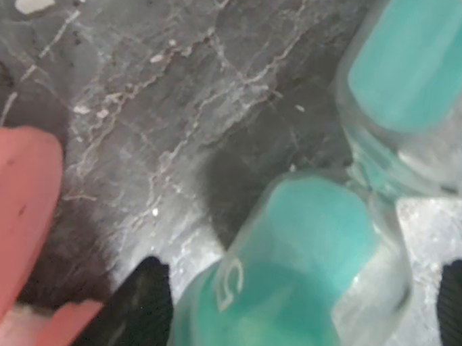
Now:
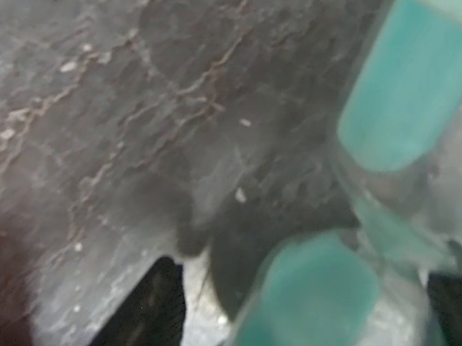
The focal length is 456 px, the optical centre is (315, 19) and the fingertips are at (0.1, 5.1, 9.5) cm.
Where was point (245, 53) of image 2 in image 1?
[302, 49]
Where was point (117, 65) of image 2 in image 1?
[196, 57]
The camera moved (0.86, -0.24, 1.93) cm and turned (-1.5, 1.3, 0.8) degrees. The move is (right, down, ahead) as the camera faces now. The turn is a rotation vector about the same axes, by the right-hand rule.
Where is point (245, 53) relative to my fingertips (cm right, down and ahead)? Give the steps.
Match in image 1: (302, 49)
Lens distortion: small
With the camera's turn undone = (302, 49) rotated by (1.5, -1.3, -0.8) degrees = (292, 37)
Disparity in x = 292 − 245 = 47 px
Pixels from centre = 292 − 315 = -23 px
Depth = (focal length × move right − pixels from centre × move ahead) / disparity = (456 × 0.86 − (-23) × 1.93) / 47 = (392.16 − (-44.39)) / 47 = 436.55 / 47 = 9.3 cm
Right of the camera = (x − centre x) × depth / focal length = (245 − 315) × 9.3 / 456 = -1.4 cm
Down from the camera = (y − centre y) × depth / focal length = (53 − 19) × 9.3 / 456 = 0.7 cm
From the fingertips = (right, down, depth) − fingertips = (-1.4, 0.7, 9.3) − (0.1, 5.1, 9.5) = (-1.5, -4.4, -0.2) cm
Between the fingers? no
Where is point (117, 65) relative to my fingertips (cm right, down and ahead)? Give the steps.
Match in image 1: (196, 57)
Lens distortion: small
With the camera's turn undone = (196, 57) rotated by (1.5, -1.3, -0.8) degrees = (186, 47)
Disparity in x = 186 − 117 = 69 px
Pixels from centre = 186 − 315 = -129 px
Depth = (focal length × move right − pixels from centre × move ahead) / disparity = (456 × 0.86 − (-129) × 1.93) / 69 = (392.16 − (-248.97)) / 69 = 641.13 / 69 = 9.3 cm
Right of the camera = (x − centre x) × depth / focal length = (117 − 315) × 9.3 / 456 = -4.0 cm
Down from the camera = (y − centre y) × depth / focal length = (65 − 19) × 9.3 / 456 = 0.9 cm
From the fingertips = (right, down, depth) − fingertips = (-4.0, 0.9, 9.3) − (0.1, 5.1, 9.5) = (-4.1, -4.2, -0.2) cm
Between the fingers? no
